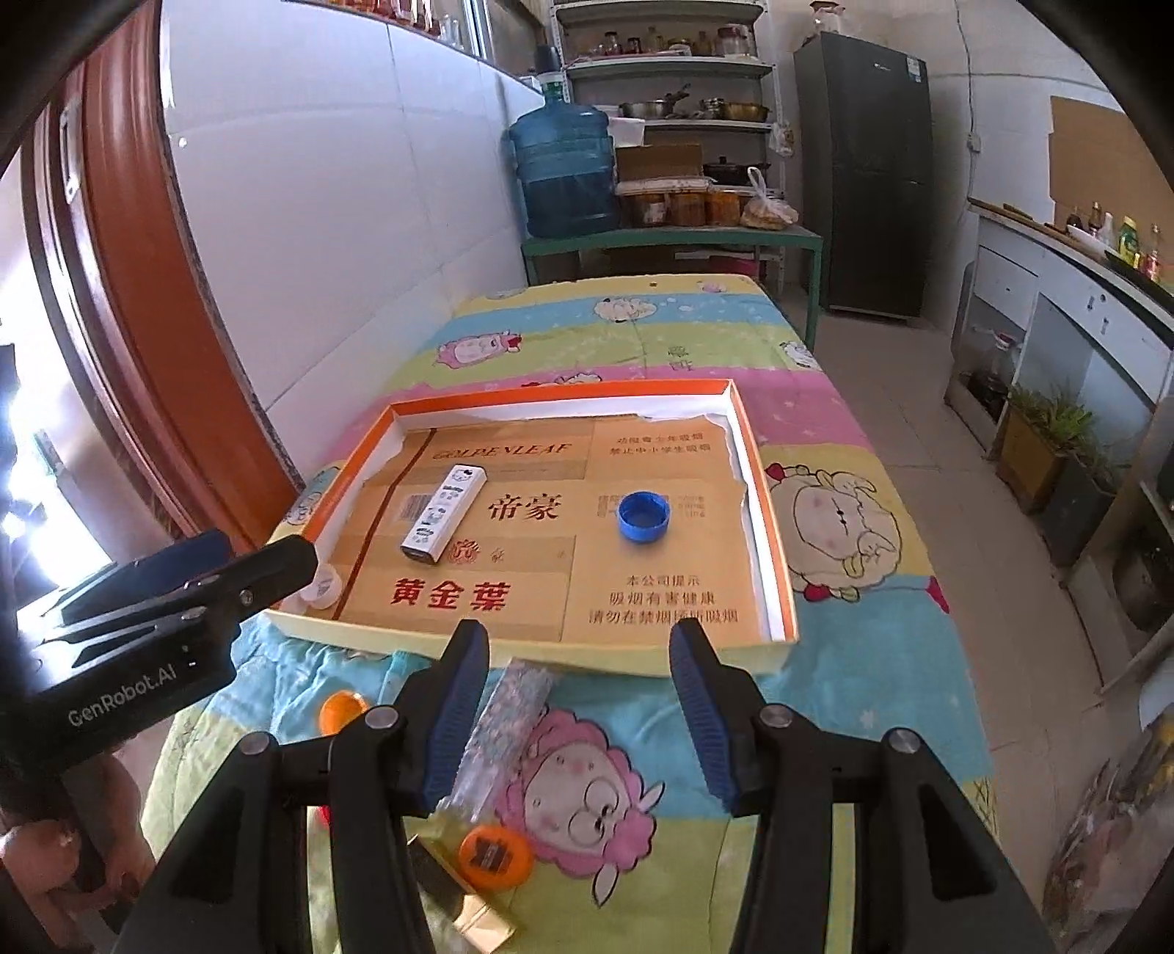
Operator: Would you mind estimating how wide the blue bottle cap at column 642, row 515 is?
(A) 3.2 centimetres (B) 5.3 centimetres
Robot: A
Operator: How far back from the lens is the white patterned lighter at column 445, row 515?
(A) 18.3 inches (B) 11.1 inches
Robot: B
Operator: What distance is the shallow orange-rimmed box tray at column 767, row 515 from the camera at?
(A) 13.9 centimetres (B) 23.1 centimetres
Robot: B
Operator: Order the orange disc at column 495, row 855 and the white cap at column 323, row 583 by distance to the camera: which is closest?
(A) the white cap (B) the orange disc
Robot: B
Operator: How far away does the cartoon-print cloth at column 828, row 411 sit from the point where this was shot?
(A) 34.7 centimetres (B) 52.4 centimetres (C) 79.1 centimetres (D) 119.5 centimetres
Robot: A
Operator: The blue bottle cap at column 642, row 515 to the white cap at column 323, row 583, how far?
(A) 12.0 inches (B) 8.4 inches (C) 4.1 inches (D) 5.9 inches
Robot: B
